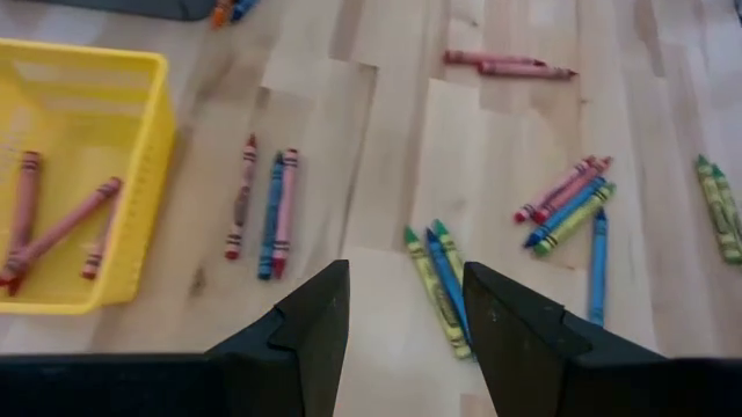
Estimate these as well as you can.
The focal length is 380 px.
Input: If the image were spun half a turn in its own plane, would the olive-yellow crayon at (436, 294) lie to the left or right of the blue crayon at (562, 214)?
Output: right
Input: Suppose a toy car drives from the yellow bin at (86, 111) straight to the photo's left side. Does it have to cross the middle of the photo?
Output: no
Input: For a person facing the camera, which one is on their left, the olive-yellow crayon at (436, 294) or the blue crayon at (562, 214)?
Output: the blue crayon
Input: For someone behind the camera facing the same way, is the yellow bin at (86, 111) on their left-hand side?
Output: yes
